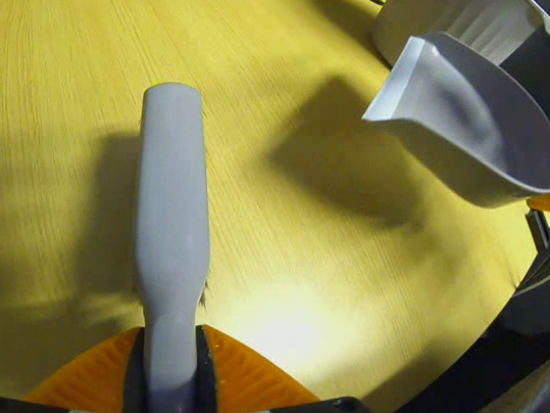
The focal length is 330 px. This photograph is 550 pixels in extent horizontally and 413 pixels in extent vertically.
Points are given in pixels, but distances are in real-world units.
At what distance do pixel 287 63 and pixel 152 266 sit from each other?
0.338 meters

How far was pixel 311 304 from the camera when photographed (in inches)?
10.39

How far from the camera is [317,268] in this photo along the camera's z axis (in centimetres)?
27.9

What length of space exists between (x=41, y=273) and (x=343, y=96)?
1.236 ft

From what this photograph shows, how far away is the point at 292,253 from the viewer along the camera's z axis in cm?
27.5

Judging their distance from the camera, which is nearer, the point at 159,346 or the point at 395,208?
the point at 159,346

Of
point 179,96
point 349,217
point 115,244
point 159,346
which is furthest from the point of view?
point 349,217

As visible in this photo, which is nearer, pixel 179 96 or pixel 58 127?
pixel 179 96

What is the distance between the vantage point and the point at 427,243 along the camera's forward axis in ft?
1.135

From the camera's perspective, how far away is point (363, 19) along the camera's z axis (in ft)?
1.642

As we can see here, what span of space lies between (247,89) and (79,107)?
0.173 metres

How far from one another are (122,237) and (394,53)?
1.544ft

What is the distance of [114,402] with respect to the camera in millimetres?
74

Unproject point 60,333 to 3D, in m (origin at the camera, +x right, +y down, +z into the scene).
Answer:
(-0.138, 0.105, 0.173)

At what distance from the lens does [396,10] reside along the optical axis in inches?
15.46

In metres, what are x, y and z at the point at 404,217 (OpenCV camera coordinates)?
(0.145, 0.015, 0.342)

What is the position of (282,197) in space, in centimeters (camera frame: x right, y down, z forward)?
(0.7, -0.8, 28.9)

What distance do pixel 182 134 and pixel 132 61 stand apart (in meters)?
0.214

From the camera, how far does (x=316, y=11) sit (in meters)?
0.448

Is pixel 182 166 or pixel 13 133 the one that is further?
pixel 13 133

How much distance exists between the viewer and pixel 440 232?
363mm

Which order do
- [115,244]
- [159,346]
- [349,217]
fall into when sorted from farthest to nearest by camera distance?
[349,217] → [115,244] → [159,346]

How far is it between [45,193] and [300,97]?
282 millimetres
